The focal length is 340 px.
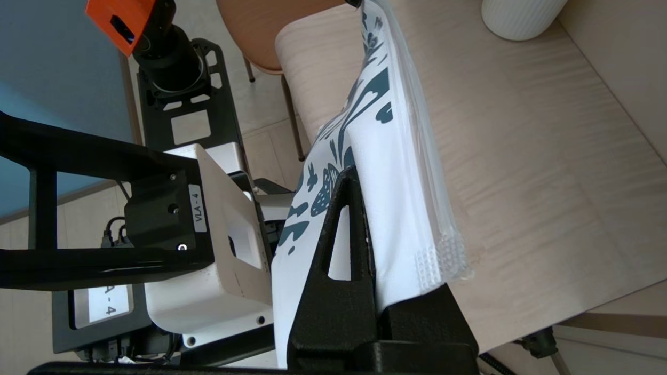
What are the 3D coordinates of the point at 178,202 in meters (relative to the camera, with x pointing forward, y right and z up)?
(0.267, -0.121, -0.012)

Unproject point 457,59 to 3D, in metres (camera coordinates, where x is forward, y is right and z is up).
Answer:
(0.447, 0.161, 0.168)

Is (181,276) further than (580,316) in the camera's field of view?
No

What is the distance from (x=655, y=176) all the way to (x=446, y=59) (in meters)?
0.273

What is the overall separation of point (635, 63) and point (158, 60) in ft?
2.047

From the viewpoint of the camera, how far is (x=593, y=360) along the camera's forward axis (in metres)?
0.828

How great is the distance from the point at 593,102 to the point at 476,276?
0.873ft

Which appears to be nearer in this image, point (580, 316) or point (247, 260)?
point (580, 316)

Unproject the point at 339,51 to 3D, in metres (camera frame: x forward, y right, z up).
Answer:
(0.467, 0.008, 0.185)

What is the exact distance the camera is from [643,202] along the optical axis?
1.220ft

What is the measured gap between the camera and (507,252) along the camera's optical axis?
0.365 metres

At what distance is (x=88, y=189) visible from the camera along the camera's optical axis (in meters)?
1.351

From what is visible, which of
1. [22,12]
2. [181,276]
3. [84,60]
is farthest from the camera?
[84,60]

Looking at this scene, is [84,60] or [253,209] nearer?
[253,209]

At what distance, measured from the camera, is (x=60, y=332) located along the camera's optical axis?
17.29 inches

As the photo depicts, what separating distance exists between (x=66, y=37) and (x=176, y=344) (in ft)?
3.411

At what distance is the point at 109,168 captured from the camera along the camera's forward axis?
0.250 m

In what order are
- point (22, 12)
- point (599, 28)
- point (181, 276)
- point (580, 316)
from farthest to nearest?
point (22, 12) → point (599, 28) → point (580, 316) → point (181, 276)

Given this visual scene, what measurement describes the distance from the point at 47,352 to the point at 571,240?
156.0 cm

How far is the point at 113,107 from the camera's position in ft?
3.894

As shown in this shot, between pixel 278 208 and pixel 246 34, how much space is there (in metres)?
0.473

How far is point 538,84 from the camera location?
0.428 metres

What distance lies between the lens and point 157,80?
1.847 feet
